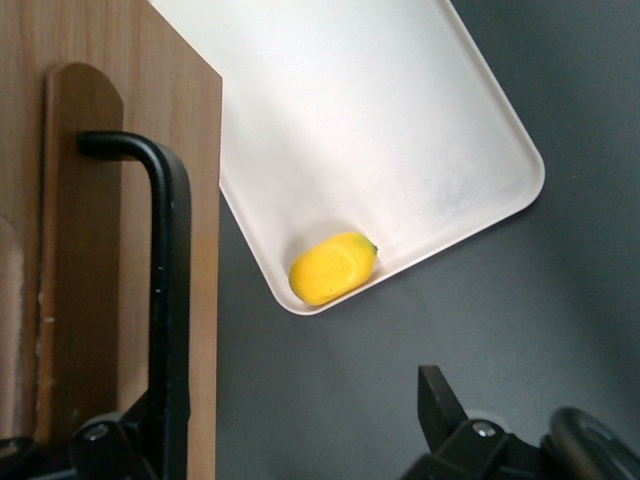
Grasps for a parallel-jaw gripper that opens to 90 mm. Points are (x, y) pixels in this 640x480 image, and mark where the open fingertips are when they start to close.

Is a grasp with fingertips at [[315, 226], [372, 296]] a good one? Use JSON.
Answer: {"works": true}

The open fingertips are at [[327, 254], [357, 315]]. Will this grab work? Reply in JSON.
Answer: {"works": false, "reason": "finger_hits_object"}

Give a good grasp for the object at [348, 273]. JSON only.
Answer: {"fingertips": [[317, 232], [352, 300]]}

